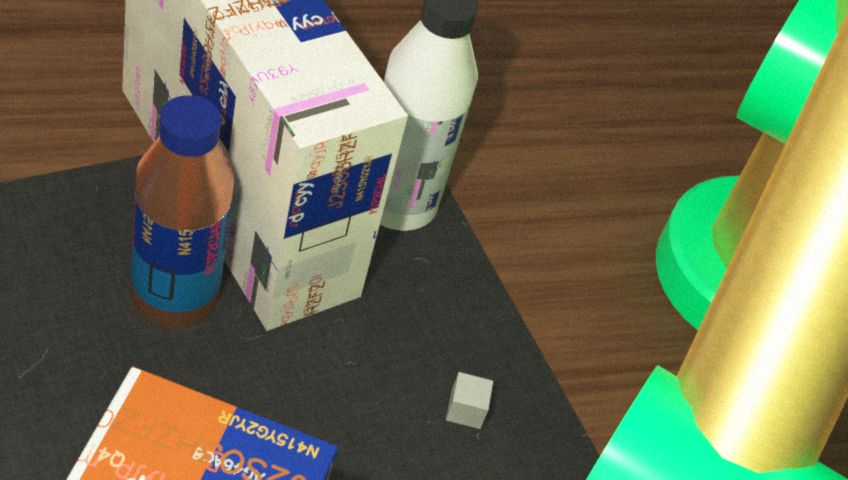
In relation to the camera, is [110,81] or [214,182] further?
[110,81]

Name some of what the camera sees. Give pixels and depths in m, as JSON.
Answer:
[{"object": "box", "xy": [278, 137], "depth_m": 0.708}]

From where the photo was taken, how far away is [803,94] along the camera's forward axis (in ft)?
2.425

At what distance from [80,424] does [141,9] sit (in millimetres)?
246

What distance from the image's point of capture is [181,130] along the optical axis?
69.6 centimetres

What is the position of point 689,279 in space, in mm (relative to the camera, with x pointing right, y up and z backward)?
(161, -24, -854)

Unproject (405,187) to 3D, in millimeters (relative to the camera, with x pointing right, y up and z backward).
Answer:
(-11, 31, -844)

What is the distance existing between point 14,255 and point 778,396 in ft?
1.445

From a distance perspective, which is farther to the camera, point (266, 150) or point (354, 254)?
point (354, 254)

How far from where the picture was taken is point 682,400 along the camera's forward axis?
0.629m

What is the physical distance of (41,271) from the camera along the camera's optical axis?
80.5 centimetres

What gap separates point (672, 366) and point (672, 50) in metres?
0.286

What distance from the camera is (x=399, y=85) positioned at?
79.1cm

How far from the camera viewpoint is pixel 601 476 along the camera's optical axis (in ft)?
2.011

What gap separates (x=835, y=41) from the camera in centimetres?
64.0

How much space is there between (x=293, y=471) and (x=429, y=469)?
0.208 meters

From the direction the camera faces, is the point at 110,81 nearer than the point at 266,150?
No

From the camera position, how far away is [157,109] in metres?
0.855
